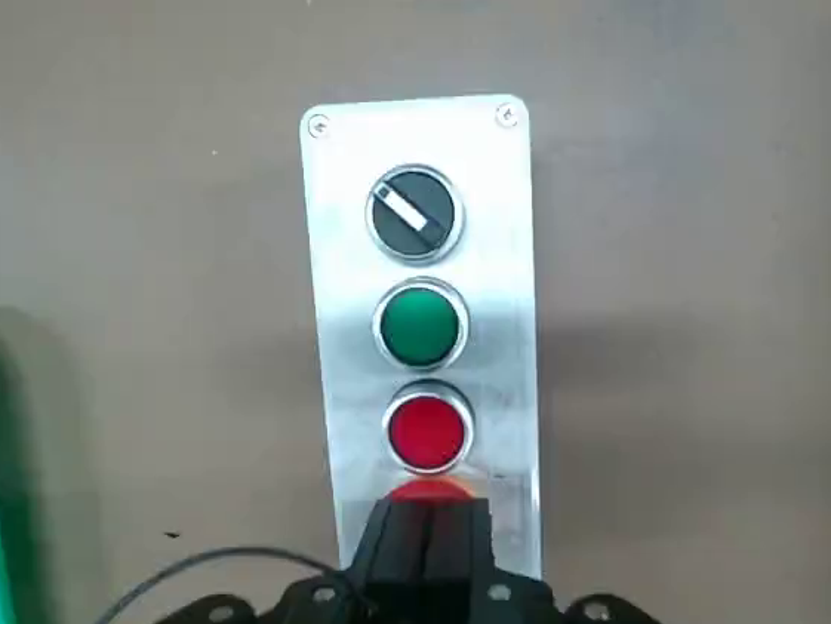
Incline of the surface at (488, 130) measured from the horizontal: 3°
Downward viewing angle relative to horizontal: 80°
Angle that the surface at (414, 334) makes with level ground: 2°
